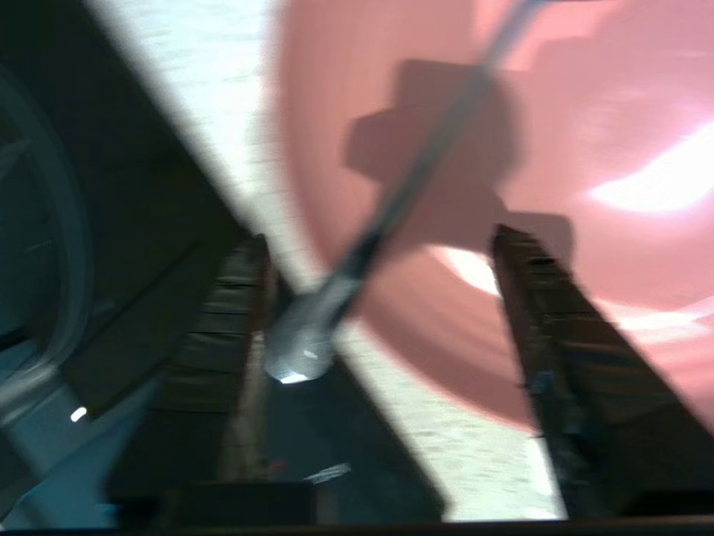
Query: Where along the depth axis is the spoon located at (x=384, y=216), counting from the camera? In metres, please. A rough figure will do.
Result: 0.16m.
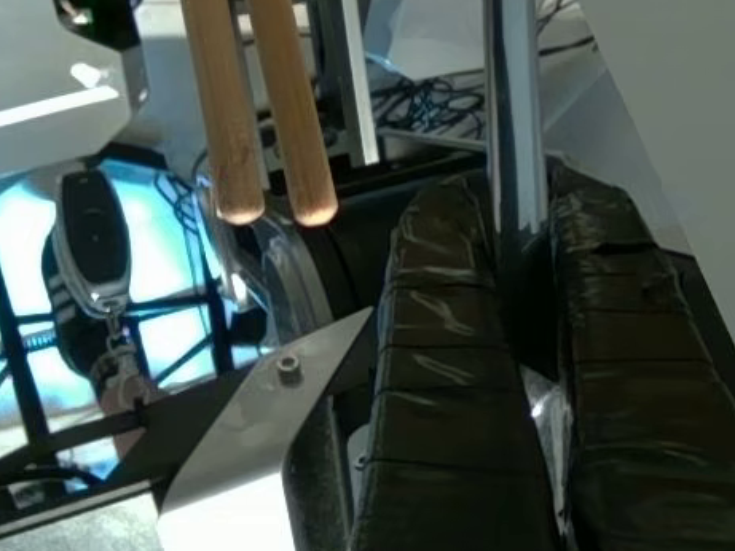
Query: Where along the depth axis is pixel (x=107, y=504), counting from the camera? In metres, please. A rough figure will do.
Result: 0.40m.
